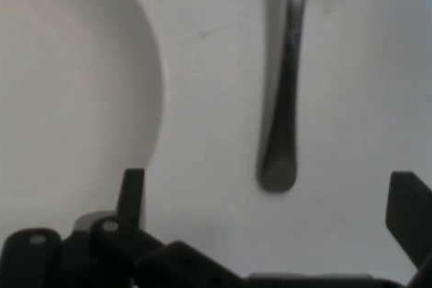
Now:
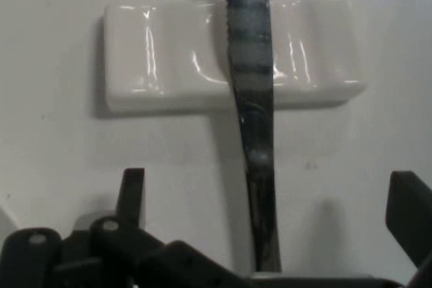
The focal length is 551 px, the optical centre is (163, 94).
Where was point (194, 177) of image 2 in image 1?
[248, 6]
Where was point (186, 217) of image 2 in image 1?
[240, 31]
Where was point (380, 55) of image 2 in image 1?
out of view
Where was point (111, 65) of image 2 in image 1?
out of view
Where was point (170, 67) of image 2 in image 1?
out of view
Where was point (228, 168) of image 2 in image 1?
[272, 4]
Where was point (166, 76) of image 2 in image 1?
out of view
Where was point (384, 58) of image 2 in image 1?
out of view
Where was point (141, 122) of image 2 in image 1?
out of view
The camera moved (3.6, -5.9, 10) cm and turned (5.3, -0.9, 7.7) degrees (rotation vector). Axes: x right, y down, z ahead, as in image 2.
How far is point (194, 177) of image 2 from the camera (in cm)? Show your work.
Match in image 1: (248, 6)
Lens distortion: small
Without the rotation = (248, 6) rotated by (-5.3, 0.9, -7.7) degrees = (247, 46)
Parallax in y = 46 - 177 = -131 px
Pixels from centre = 46 - 94 = -48 px
Depth = (focal length · move down - pixels from centre · move ahead) / parallax = (551 · (-5.9) - (-48) · 10) / (-131) = (-3250.9 - (-480)) / (-131) = -2770.9 / (-131) = 21.2 cm
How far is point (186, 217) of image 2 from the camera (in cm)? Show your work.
Match in image 1: (240, 31)
Lens distortion: small
Without the rotation = (240, 31) rotated by (-5.3, 0.9, -7.7) degrees = (243, 72)
Parallax in y = 72 - 217 = -145 px
Pixels from centre = 72 - 94 = -22 px
Depth = (focal length · move down - pixels from centre · move ahead) / parallax = (551 · (-5.9) - (-22) · 10) / (-145) = (-3250.9 - (-220)) / (-145) = -3030.9 / (-145) = 20.9 cm
